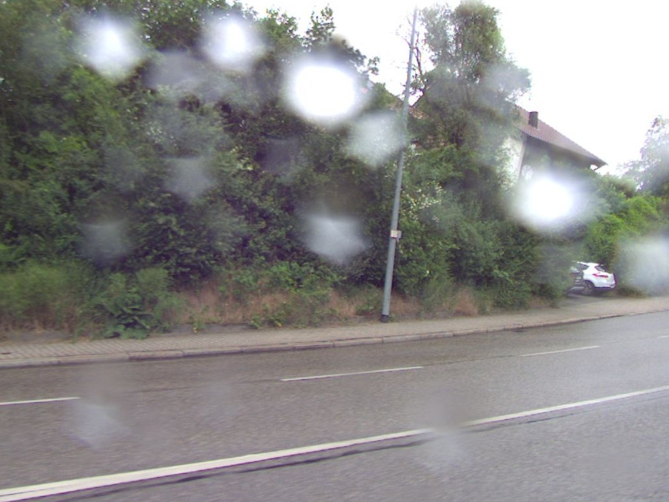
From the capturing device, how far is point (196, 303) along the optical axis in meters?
14.6

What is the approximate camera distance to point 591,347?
13893mm

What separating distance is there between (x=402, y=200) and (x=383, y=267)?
8.52ft

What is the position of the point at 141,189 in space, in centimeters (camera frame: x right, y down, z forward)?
(-420, -129, 1370)

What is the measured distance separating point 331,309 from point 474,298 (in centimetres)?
645

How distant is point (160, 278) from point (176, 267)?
1020mm

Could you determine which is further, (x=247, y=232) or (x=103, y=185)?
(x=247, y=232)

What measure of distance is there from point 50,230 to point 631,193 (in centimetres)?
3561

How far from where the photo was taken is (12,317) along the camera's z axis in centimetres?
1186

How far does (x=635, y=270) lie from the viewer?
32739 mm

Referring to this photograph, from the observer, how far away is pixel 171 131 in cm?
1413

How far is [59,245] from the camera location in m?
13.2

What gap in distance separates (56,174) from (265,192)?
230 inches

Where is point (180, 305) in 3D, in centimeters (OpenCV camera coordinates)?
(-343, 115, 1401)

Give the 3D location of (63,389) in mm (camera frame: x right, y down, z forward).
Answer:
(-5504, 2699, 12417)

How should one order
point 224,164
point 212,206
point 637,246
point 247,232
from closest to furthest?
point 224,164 < point 212,206 < point 247,232 < point 637,246

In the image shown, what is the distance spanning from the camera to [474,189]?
24254 millimetres

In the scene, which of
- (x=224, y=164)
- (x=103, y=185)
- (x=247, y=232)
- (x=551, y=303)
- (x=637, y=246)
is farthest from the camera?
(x=637, y=246)

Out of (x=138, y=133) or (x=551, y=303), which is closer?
(x=138, y=133)

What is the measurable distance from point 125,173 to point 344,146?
21.1ft

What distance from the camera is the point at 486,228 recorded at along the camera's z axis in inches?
904

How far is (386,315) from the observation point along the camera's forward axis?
716 inches

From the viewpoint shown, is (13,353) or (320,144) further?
(320,144)
